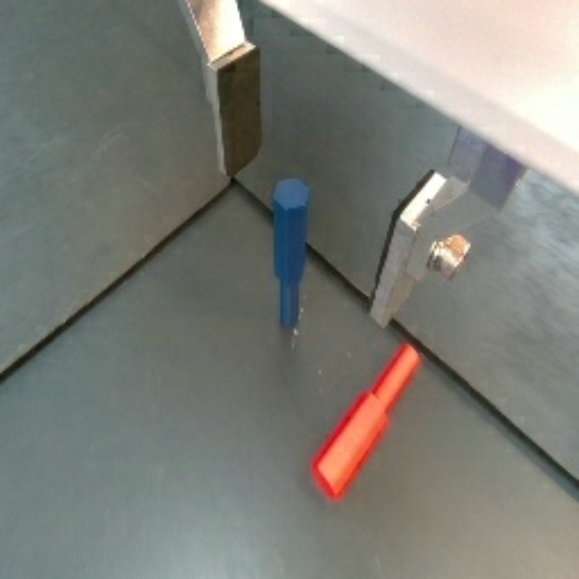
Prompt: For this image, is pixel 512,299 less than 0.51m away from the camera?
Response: yes

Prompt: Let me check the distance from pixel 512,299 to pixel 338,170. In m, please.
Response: 0.154

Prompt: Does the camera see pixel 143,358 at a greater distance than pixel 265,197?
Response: no

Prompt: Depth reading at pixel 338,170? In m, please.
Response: 0.310

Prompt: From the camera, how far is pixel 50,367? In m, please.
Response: 0.273

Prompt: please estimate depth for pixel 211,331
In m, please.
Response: 0.289

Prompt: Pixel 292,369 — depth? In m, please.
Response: 0.272

